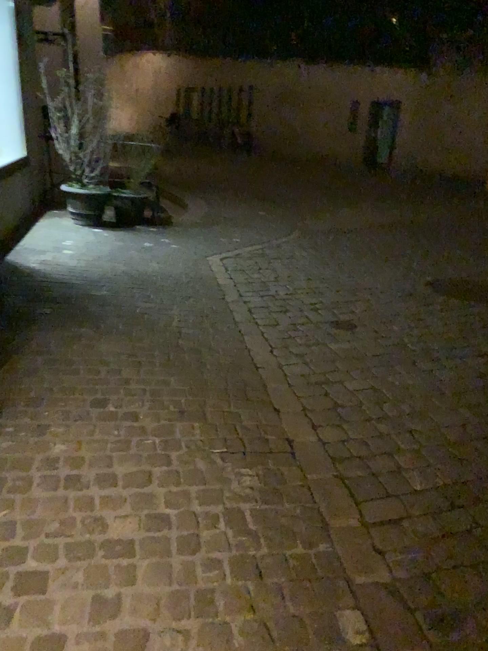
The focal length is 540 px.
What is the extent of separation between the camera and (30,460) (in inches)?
80.1

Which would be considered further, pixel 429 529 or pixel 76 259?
pixel 76 259

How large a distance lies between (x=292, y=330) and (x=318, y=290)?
3.49 feet

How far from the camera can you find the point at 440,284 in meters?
4.80

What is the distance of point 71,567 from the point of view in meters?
1.59

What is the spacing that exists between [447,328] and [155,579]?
9.24ft

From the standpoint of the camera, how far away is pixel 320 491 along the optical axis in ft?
6.69

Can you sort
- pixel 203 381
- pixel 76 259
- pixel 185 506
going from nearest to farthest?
1. pixel 185 506
2. pixel 203 381
3. pixel 76 259

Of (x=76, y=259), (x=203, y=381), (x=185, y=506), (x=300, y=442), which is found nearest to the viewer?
(x=185, y=506)

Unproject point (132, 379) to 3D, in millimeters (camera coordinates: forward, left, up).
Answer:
(2719, 561, -306)

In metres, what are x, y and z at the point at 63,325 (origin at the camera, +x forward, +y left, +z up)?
(3.27, 1.09, -0.04)

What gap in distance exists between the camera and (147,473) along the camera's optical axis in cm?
203

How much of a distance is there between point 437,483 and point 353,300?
236 cm

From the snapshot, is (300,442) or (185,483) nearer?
(185,483)

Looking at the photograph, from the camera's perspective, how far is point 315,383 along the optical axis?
2.90 meters

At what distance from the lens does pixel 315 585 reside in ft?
5.30

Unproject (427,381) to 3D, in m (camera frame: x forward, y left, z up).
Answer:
(2.96, -1.02, -0.35)

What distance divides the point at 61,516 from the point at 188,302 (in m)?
2.33

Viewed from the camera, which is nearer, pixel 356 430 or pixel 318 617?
pixel 318 617

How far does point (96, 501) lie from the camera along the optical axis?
1.86 metres

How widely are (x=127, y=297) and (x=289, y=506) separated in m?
2.34

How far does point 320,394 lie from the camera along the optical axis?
279cm

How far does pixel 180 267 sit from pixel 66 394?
97.5 inches
